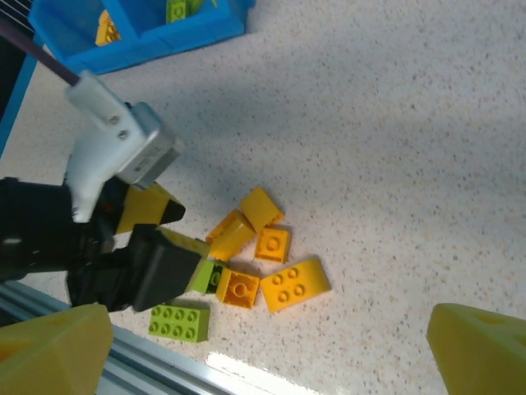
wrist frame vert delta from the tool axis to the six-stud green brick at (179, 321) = Down by 0.185 meters.
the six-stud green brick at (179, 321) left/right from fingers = Left by 0.089 meters.
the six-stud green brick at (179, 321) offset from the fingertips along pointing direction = 0.173 meters.
